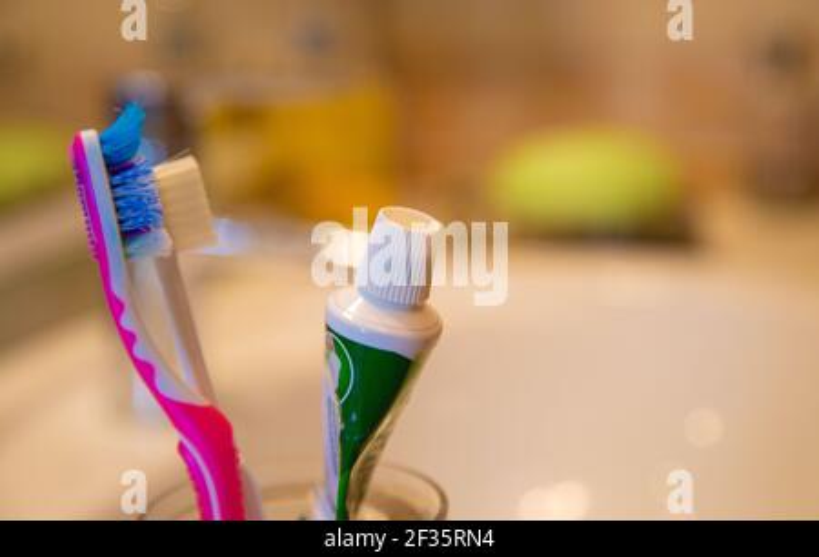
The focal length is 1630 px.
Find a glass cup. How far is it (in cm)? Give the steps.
Pixel: (301, 494)
Edge pixels: (148, 508), (443, 494)
Span in the image = sqrt((443 - 148)^2 + (508 - 494)^2) = 295 px
Real span: about 7.5 cm
Distance = focal length * real span / span in the image = 1630 * 7.5 / 295 = 41.4 cm
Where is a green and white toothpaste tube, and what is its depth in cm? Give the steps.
Pixel: (374, 354)
Edge pixels: (333, 517), (410, 212)
Span in the image = sqrt((410 - 333)^2 + (517 - 212)^2) = 315 px
Real span: about 7.2 cm
Distance = focal length * real span / span in the image = 1630 * 7.2 / 315 = 37.3 cm
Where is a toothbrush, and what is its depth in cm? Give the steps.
Pixel: (115, 248)
Edge pixels: (93, 131), (221, 517)
Span in the image = sqrt((221 - 93)^2 + (517 - 131)^2) = 407 px
Real span: about 9.3 cm
Distance = focal length * real span / span in the image = 1630 * 9.3 / 407 = 37.2 cm
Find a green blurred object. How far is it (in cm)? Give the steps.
Pixel: (590, 184)
Edge pixels: (490, 179), (681, 190)
Span in the image = sqrt((681 - 490)^2 + (190 - 179)^2) = 191 px
Real span: about 9.6 cm
Distance = focal length * real span / span in the image = 1630 * 9.6 / 191 = 81.9 cm
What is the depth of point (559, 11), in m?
1.01
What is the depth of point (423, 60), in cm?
103.5
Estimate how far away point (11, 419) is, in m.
0.56
